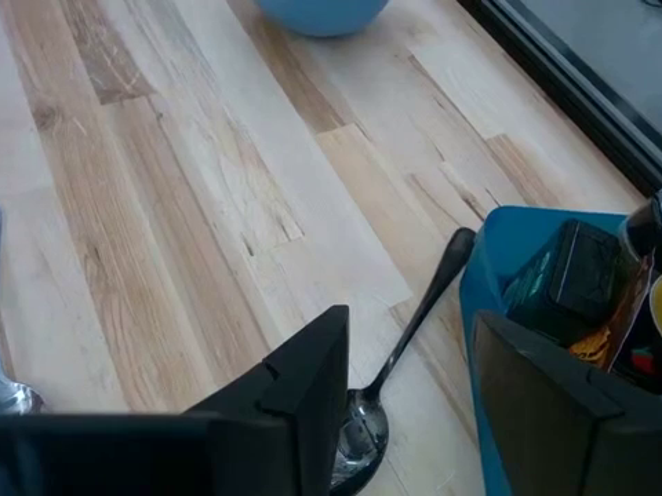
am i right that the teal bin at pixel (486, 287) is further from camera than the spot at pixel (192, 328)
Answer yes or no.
No
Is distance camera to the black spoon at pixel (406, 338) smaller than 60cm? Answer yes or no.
Yes
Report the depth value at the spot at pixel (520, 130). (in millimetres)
I'd estimate 377mm.
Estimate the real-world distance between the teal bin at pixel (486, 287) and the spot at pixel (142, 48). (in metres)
Roughly 0.336m.
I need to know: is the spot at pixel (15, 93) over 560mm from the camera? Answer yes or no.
No
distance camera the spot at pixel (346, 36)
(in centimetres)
About 41.6cm from the camera.
